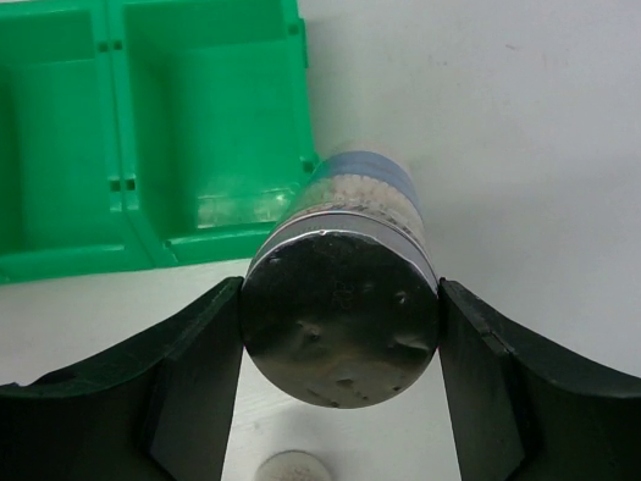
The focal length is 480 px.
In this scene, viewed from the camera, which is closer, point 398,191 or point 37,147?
point 398,191

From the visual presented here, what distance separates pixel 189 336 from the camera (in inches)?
3.92

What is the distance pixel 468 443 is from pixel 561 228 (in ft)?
1.04

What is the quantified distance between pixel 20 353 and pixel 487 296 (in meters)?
0.37

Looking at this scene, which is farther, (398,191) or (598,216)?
(598,216)

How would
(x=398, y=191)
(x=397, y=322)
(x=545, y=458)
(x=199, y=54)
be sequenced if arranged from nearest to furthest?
(x=545, y=458) → (x=397, y=322) → (x=398, y=191) → (x=199, y=54)

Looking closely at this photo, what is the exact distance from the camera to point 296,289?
0.13 metres

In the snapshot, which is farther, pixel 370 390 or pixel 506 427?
pixel 370 390

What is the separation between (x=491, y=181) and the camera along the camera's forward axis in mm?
377

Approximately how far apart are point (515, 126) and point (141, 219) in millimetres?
290

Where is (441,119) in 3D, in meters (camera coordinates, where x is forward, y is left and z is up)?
(0.377, -0.097, 0.097)

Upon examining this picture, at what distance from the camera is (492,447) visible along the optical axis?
0.09 metres

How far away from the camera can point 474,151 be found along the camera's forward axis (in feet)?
1.24

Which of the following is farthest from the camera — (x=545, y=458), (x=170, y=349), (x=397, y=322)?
(x=397, y=322)

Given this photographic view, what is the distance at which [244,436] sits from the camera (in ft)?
1.25

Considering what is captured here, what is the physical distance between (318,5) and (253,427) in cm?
33.8

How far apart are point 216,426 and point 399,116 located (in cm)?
31.0

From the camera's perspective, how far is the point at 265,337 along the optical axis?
0.13 meters

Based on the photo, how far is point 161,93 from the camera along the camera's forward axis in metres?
0.36

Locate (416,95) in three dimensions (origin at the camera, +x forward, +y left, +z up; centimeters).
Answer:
(37.7, -7.7, 11.6)

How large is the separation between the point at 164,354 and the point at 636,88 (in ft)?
1.41

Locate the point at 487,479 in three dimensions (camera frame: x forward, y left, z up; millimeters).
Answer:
(94, -33, -47)

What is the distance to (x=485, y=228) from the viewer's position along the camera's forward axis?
0.38 metres
